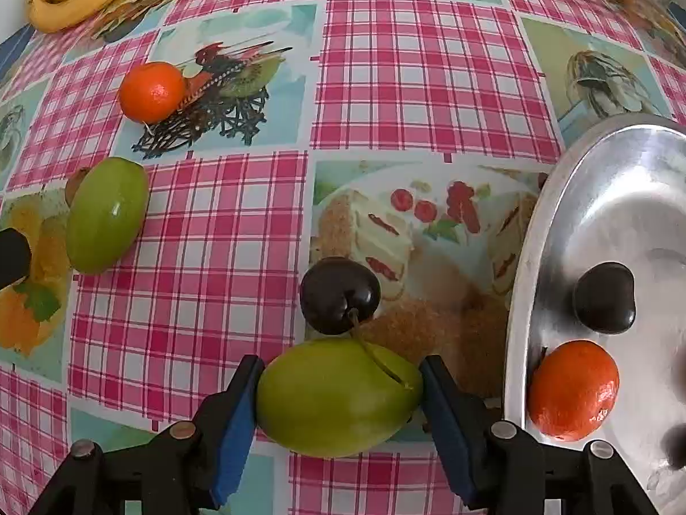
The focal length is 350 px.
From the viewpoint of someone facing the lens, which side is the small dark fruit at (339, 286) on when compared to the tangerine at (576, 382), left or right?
Right.

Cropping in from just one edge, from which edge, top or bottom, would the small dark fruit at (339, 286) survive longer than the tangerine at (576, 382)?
Bottom.

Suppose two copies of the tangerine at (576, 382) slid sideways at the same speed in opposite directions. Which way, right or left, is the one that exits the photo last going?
Left.

